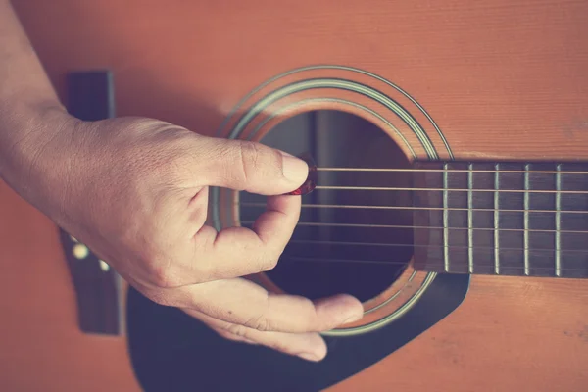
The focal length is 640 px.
* **the sound hole at pixel (x=339, y=215) depth beyond the spot at pixel (x=205, y=300):** 4.0 inches.
* **farther of the spot at pixel (x=171, y=207) and the spot at pixel (x=17, y=277):** The spot at pixel (x=17, y=277).
* **the spot at pixel (x=563, y=30) depth (from camera):** 10.2 inches.
* **the sound hole at pixel (x=339, y=215) to the spot at pixel (x=171, y=207) straight line:** 5.6 inches.
* **3D dist the spot at pixel (x=563, y=30) to the spot at pixel (x=17, y=277):** 10.9 inches.
